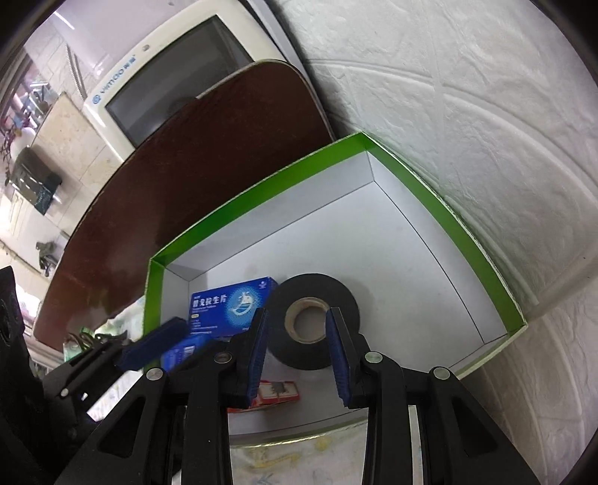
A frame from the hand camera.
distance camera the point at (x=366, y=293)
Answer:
7.3 in
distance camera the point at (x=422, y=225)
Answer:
6.7 in
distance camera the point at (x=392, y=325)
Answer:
6.4 in
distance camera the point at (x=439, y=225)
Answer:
5.5 in
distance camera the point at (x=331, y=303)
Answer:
6.5 in
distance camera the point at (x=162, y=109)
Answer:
7.0 in
